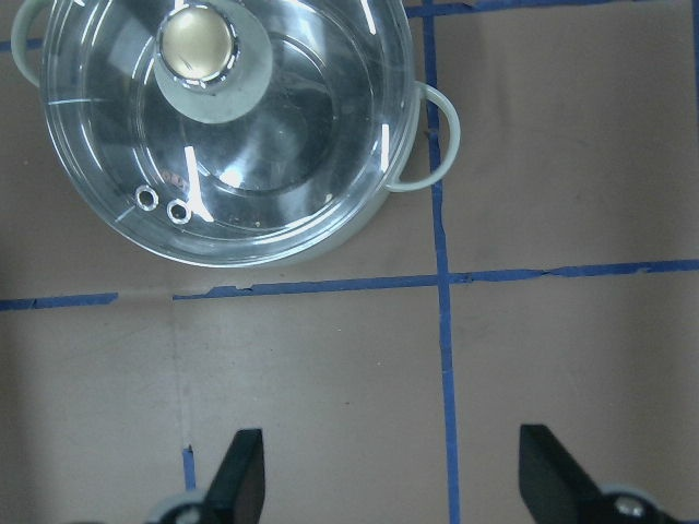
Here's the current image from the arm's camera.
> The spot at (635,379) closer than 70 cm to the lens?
yes
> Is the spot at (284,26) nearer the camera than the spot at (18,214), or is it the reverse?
the spot at (284,26)
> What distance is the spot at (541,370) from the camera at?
46.0 cm
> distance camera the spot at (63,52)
33.1 cm
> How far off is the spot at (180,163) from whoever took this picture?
39.4 cm
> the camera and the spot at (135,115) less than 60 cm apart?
yes
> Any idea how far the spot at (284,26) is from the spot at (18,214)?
30.6 cm
